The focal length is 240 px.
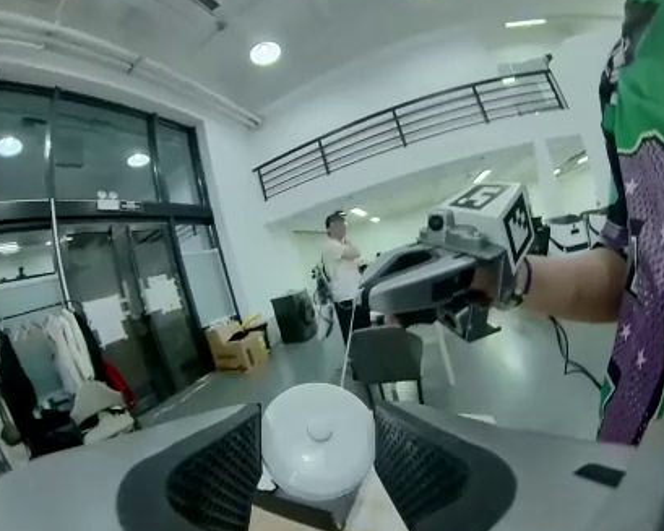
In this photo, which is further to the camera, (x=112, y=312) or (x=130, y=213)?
(x=130, y=213)

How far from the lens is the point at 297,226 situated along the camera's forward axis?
6695 mm

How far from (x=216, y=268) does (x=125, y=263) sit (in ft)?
5.58

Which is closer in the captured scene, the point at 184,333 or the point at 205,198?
the point at 184,333

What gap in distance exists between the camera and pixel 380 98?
4.48 metres

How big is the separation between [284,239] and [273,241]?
0.52 metres

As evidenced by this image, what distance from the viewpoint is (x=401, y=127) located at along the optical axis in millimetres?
4409

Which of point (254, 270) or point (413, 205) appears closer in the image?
point (254, 270)

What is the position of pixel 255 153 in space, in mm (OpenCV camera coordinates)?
(-1781, -2705, 5492)

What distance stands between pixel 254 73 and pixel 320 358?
18.342 feet

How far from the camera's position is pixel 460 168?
4644 millimetres

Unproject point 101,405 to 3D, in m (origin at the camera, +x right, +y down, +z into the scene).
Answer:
(-2.001, 1.184, 1.418)

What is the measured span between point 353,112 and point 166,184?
3819 mm

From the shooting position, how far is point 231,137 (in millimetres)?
4865

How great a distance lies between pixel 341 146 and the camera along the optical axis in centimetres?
483.8

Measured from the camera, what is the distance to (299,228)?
6.89 meters

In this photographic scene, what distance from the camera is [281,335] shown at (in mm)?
4427
